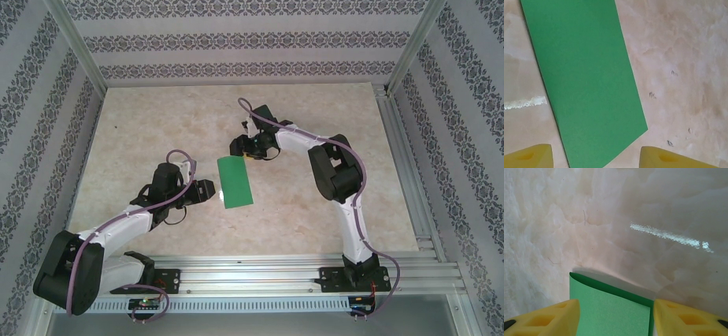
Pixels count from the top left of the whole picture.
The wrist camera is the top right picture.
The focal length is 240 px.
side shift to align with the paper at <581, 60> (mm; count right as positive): -12
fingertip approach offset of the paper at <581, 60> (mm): 106
